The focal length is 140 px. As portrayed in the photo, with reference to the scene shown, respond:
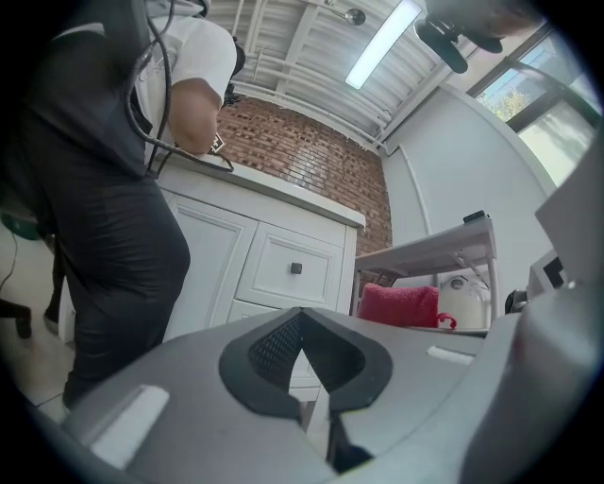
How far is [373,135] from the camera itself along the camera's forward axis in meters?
1.81

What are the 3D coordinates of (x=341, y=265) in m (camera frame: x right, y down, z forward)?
(0.127, 0.082, 0.453)

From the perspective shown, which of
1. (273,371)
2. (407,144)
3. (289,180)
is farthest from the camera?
(407,144)

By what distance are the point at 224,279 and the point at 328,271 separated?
298 millimetres

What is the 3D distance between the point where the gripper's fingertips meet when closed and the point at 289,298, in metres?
0.28

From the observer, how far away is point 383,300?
123 mm

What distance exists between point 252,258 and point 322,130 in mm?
1841

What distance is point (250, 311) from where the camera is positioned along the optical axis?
0.32 meters

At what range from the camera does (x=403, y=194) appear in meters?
1.36

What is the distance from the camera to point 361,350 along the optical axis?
0.05 metres

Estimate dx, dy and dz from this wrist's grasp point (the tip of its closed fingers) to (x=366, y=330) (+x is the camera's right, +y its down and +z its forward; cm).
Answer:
(2.8, -0.2, -4.1)

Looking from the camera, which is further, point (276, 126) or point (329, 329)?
point (276, 126)

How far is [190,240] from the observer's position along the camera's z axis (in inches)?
12.84

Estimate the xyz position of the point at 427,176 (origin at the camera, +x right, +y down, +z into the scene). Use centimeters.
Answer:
(127.7, -65.5, 111.1)

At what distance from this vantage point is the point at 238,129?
1057 millimetres

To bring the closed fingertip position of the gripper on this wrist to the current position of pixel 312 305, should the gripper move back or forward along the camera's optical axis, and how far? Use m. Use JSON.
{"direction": "forward", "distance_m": 0.271}

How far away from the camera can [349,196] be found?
1.29m

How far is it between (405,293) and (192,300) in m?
0.42

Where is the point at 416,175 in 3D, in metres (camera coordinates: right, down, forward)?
(1.250, -0.709, 1.234)

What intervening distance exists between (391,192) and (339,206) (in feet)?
4.94

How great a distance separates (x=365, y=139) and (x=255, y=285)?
8.419 ft

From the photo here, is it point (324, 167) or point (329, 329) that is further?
point (324, 167)

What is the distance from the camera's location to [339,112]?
5.547ft

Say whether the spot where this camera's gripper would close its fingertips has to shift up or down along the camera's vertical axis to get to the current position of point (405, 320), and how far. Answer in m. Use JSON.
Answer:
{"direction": "down", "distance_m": 0.021}

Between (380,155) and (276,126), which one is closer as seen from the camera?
(276,126)

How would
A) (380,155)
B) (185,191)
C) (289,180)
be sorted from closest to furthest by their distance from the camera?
(185,191), (289,180), (380,155)

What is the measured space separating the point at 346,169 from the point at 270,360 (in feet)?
5.44
